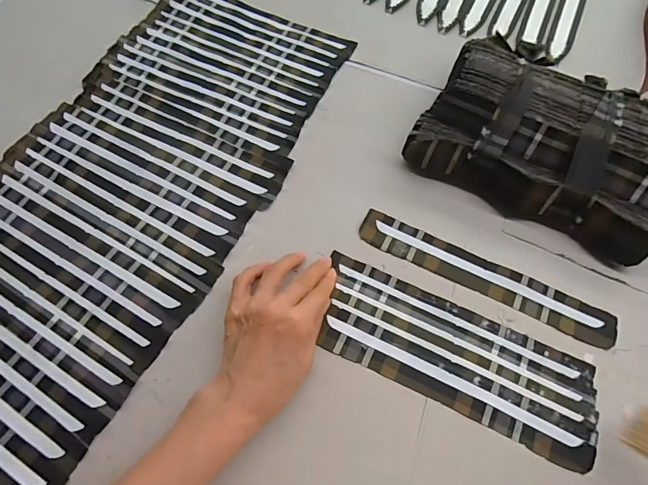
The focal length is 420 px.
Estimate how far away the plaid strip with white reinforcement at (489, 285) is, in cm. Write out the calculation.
Edges: (362, 222), (617, 337)
Physical size ≈ 28.0 cm
Size in the image = √((617 − 362)² + (337 − 222)²) = 280 px
Distance from the camera = focal length × physical size ÷ size in the image = 420 × 28.0 ÷ 280 = 42.0 cm
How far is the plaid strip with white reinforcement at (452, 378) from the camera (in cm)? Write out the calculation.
Edges: (322, 325), (595, 455)
Physical size ≈ 26.2 cm
Size in the image = √((595 − 322)² + (455 − 325)²) = 302 px
Distance from the camera = focal length × physical size ÷ size in the image = 420 × 26.2 ÷ 302 = 36.4 cm
